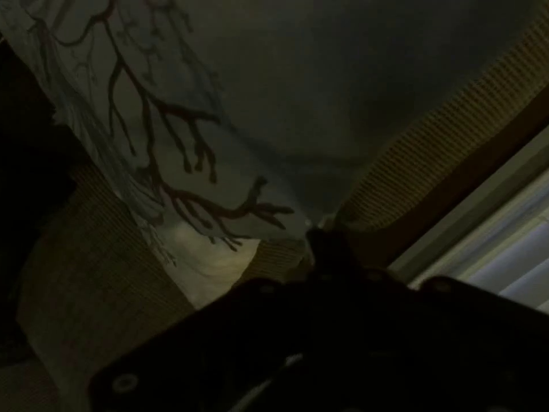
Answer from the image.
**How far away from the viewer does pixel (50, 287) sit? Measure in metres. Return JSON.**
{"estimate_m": 0.495}

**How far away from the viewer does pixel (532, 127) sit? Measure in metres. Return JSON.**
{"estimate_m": 0.583}

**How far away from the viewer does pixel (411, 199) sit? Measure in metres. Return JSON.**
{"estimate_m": 0.435}

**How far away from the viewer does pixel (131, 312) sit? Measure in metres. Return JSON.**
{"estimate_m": 0.491}

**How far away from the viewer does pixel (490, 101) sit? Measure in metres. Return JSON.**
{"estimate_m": 0.360}

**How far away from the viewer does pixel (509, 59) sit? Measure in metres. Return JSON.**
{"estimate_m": 0.340}

